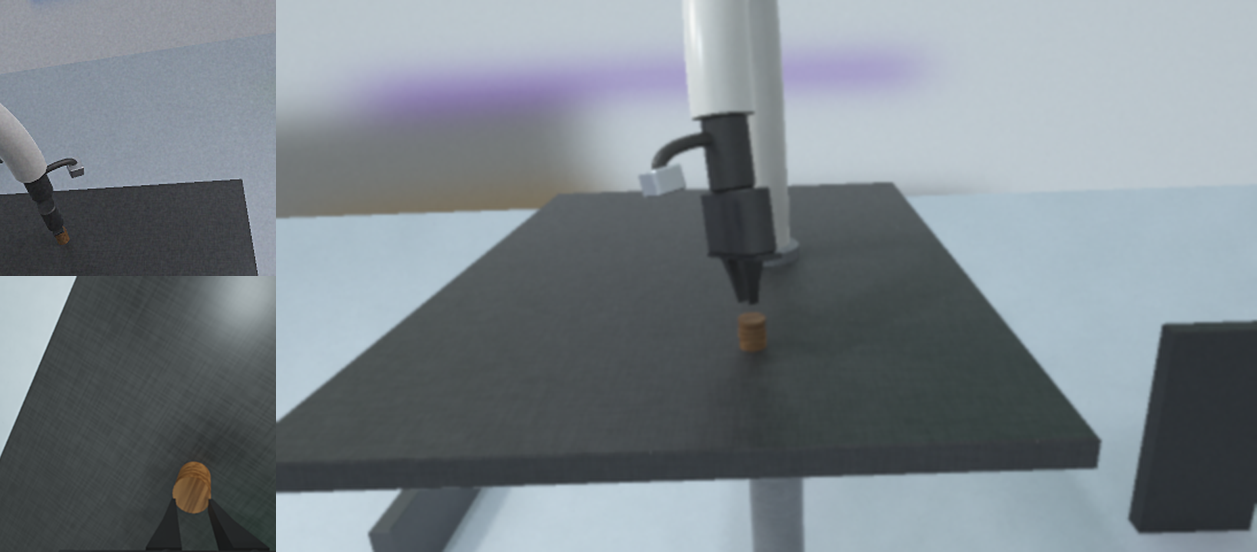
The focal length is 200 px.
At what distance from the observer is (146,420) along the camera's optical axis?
18.0 centimetres

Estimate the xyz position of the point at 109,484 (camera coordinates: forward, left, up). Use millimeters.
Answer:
(202, 27, -70)

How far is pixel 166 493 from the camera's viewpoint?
0.598ft

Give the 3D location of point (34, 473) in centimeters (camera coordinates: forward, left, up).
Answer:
(23.3, 11.0, -6.4)

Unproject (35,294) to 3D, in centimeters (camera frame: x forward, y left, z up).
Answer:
(134.6, 62.6, 74.7)

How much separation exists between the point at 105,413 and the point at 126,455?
1.75 inches

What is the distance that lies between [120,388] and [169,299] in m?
0.086

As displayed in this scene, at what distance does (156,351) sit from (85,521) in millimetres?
188

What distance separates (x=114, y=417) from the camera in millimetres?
191

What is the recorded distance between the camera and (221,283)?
145mm

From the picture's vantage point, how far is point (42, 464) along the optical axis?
22.8cm

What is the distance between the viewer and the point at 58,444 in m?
0.217

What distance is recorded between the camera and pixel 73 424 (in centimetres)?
20.8

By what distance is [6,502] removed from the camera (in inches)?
9.96

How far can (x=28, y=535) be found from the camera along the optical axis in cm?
24.8

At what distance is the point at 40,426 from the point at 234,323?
0.685ft
